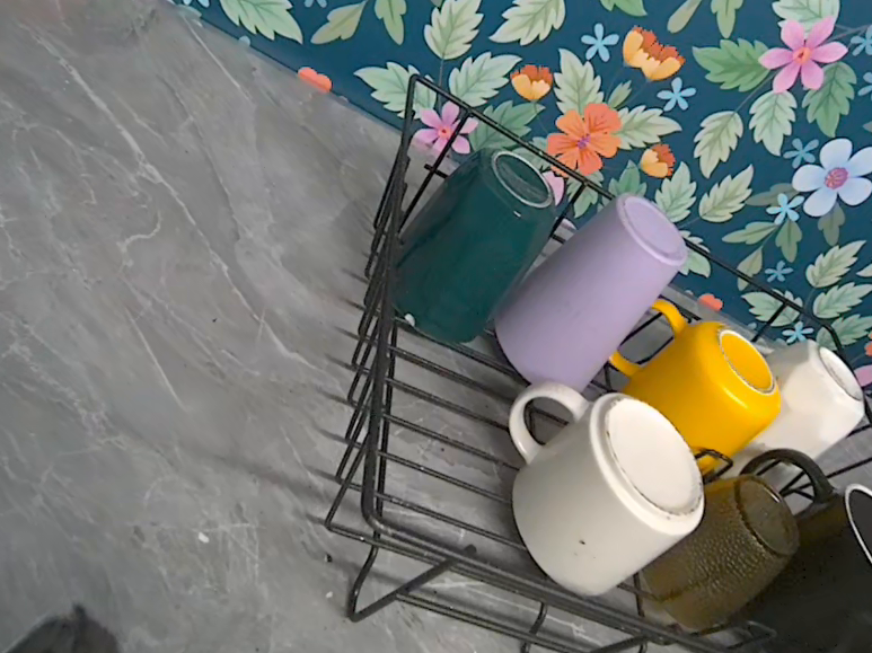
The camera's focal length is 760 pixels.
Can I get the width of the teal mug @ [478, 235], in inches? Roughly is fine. about 3 inches
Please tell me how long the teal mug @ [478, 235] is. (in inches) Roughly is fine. about 5 inches
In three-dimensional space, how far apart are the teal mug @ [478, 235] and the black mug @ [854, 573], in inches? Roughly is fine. about 12 inches
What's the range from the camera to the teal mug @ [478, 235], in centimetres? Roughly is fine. about 47 centimetres
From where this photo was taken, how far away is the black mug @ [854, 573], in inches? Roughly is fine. about 18 inches
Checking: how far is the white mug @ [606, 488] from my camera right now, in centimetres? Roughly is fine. about 40 centimetres
